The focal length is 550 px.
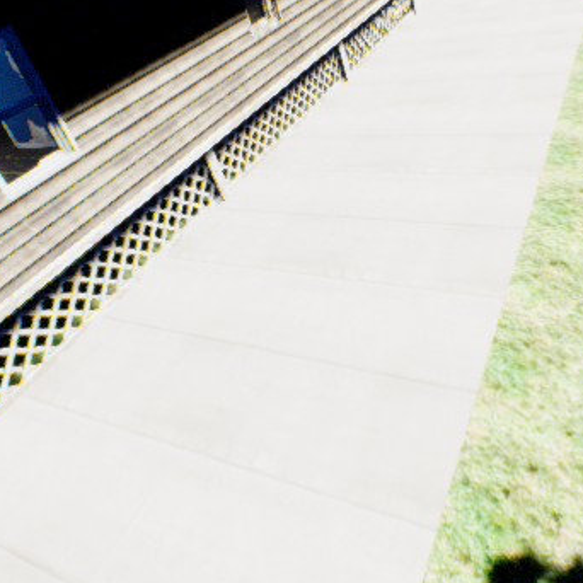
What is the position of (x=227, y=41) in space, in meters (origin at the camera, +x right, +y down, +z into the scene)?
(-1.03, -4.12, 8.63)

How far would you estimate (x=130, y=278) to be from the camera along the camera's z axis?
26.4 feet

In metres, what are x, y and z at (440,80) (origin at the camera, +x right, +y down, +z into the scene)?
(3.14, -4.42, 10.61)

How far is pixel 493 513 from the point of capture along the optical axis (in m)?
4.23

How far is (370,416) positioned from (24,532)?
3.19m

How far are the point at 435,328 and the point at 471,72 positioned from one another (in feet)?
23.8

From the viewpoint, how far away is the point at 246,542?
15.5 feet

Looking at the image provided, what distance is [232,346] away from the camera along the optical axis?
21.3ft

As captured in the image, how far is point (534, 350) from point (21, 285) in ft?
18.3

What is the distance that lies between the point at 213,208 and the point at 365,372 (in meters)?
4.60

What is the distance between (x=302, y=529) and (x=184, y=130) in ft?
19.1

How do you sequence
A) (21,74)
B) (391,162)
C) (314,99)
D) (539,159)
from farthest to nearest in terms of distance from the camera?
(314,99) > (21,74) > (391,162) > (539,159)

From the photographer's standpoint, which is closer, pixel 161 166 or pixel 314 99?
pixel 161 166

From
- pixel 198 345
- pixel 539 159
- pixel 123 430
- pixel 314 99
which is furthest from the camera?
pixel 314 99

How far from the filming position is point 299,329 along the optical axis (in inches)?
250

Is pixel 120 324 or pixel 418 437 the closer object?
pixel 418 437

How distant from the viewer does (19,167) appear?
10.2m

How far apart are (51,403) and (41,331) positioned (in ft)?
2.91

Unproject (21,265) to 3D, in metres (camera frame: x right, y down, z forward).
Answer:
(-2.96, -0.36, 6.58)

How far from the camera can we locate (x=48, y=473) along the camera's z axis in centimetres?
596

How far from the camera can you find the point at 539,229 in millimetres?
6346

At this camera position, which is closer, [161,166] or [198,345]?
[198,345]

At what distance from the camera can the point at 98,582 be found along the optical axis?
4.93m
